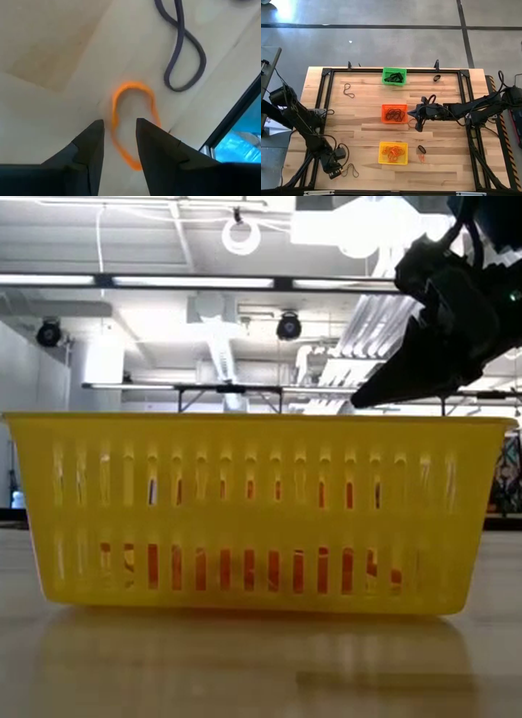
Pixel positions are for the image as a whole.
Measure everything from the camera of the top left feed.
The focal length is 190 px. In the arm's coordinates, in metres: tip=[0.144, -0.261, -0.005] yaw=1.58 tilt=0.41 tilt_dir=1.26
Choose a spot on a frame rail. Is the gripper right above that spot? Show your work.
Frame rail: pixel (241, 99)
Where the gripper would land: (118, 123)
Offset right in the picture ≈ 0.115 m
Offset up in the picture ≈ -0.008 m (measured in the arm's xy plane; from this camera angle, the point appears above the landing spot)
Picture right, in the arm's axes = (cos(yaw), sin(yaw)) = (cos(1.58), sin(1.58)) = (-0.009, 1.000)
Picture up, in the arm's axes = (-sin(yaw), cos(yaw)) = (-1.000, -0.009)
Move = offset right × picture right + offset up × picture up = 0.115 × (-0.009, 1.000) + (-0.008) × (-1.000, -0.009) = (0.007, 0.115) m
Target = tip + move = (0.144, -0.261) + (0.007, 0.115) = (0.151, -0.146) m
Distance to move = √(0.007² + 0.115²) = 0.115 m
Lined up (within 0.02 m)? 0.115 ≥ 0.02, so no
